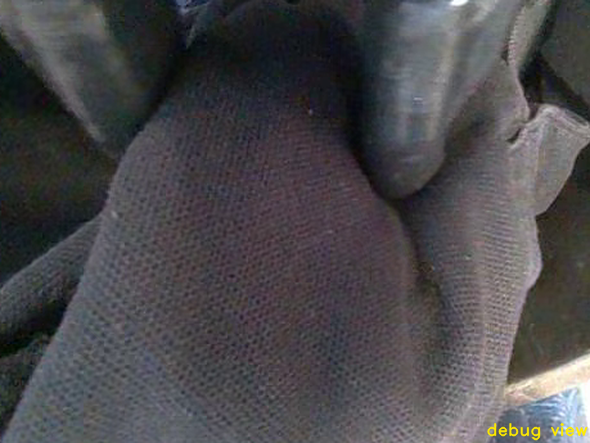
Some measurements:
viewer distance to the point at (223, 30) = 0.083 metres
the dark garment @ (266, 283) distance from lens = 0.067 metres
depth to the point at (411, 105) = 0.065 metres
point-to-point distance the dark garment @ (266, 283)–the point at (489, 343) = 0.042 metres
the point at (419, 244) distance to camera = 0.087 metres
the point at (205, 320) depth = 0.063 metres
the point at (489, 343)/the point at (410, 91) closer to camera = The point at (410, 91)
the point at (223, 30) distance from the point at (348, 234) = 0.038 metres
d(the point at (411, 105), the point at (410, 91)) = 0.002 metres
